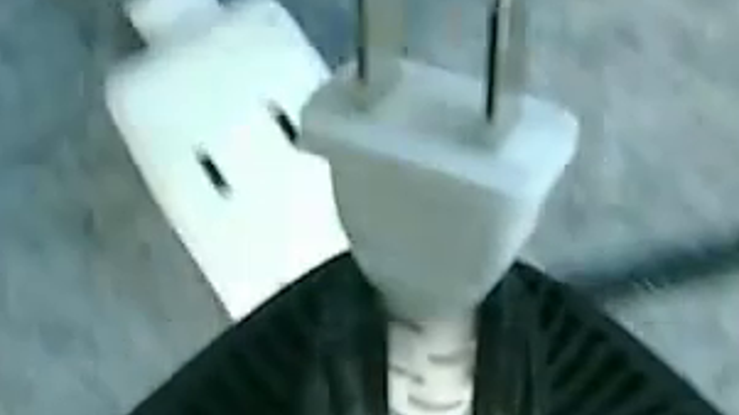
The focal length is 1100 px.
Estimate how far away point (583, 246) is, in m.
0.184
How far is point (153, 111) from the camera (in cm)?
15.6
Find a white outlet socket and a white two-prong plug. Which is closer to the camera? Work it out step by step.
White outlet socket: at (219, 141), depth: about 15.7 cm
White two-prong plug: at (435, 160), depth: about 10.1 cm
Compare the depths: 10.1 < 15.7
Closer: white two-prong plug
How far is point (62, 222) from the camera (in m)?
0.172
